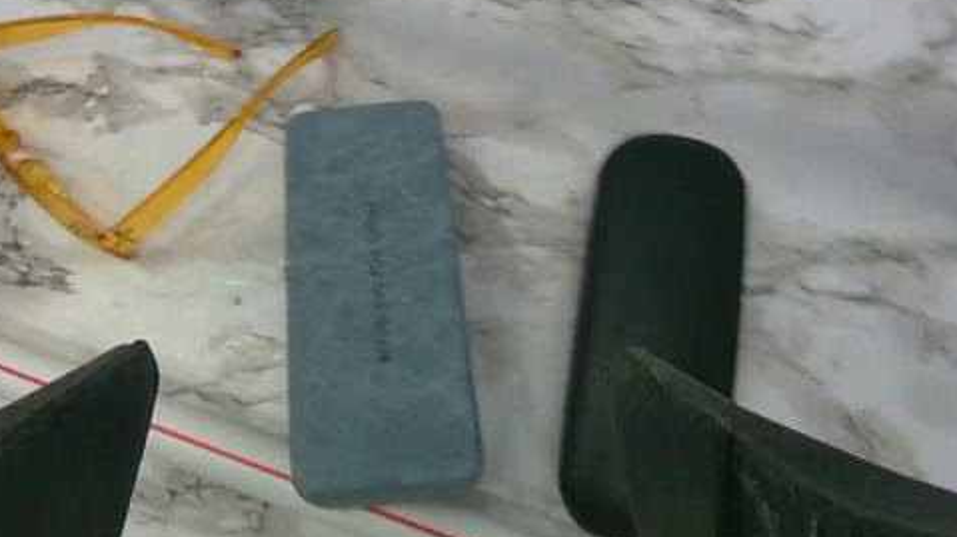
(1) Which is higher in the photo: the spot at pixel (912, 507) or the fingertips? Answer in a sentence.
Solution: In the photo, the fingertips appear higher than the spot at pixel (912, 507).
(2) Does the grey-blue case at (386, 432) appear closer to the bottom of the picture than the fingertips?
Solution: Yes.
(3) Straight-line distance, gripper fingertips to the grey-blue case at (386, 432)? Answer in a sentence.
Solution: The gap from the gripper tips to the grey-blue case at (386, 432) is around 0.128 m.
